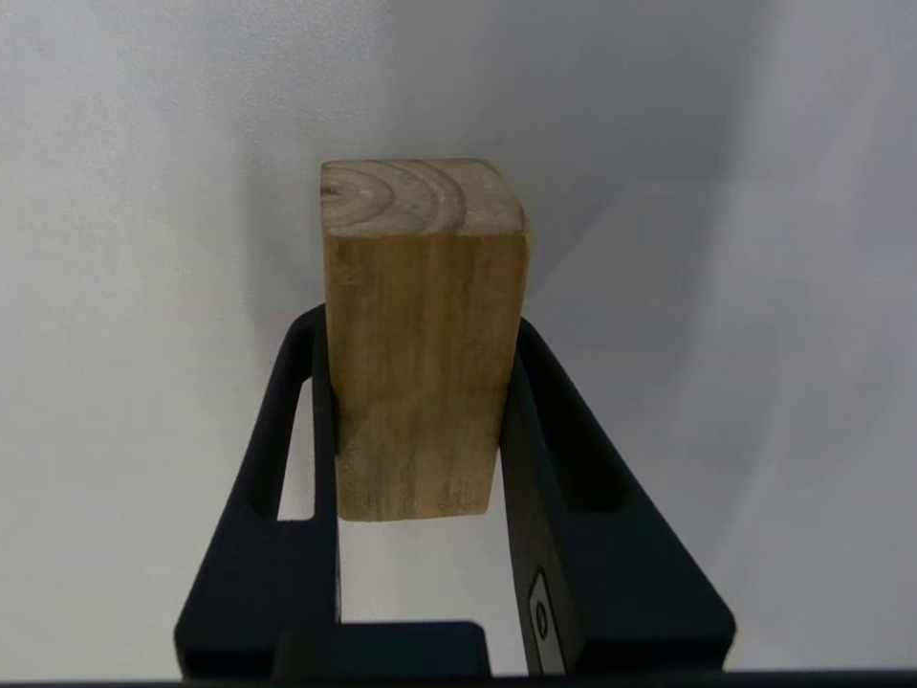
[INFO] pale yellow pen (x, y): Not in frame.
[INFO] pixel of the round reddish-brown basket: No round reddish-brown basket visible.
